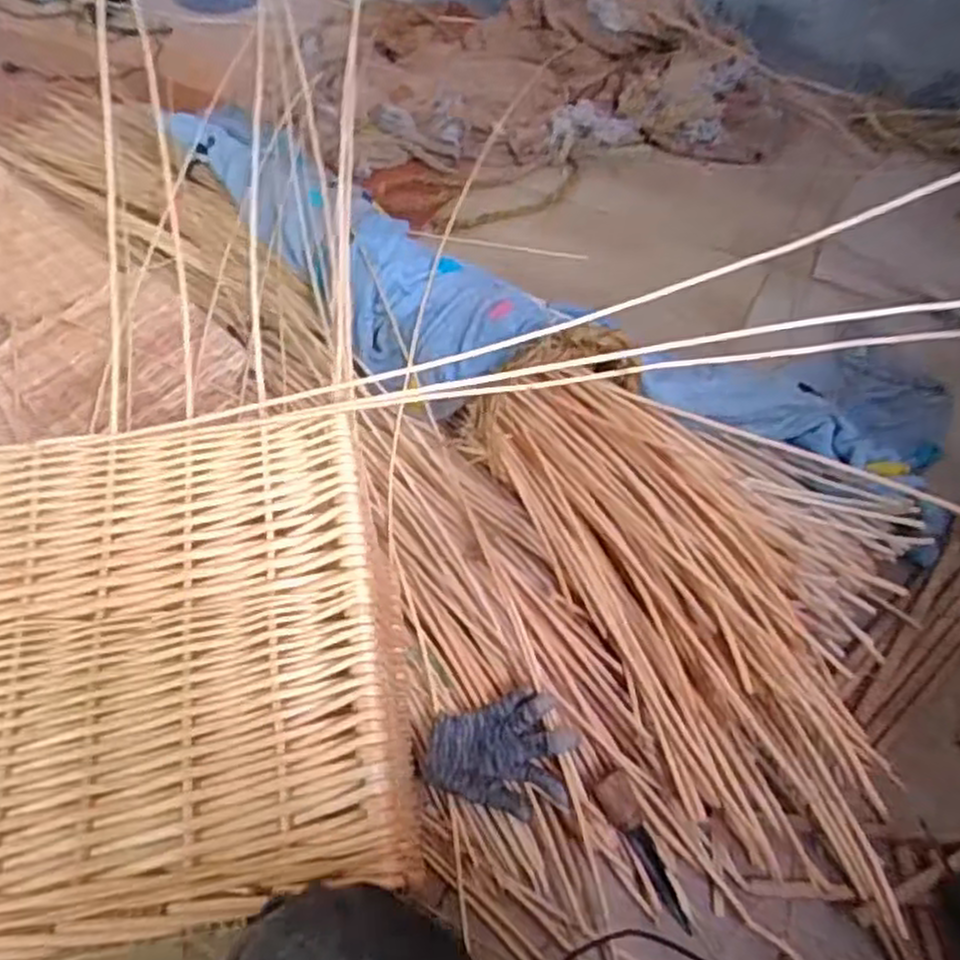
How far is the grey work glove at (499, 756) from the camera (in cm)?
82.9
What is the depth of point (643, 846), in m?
0.777
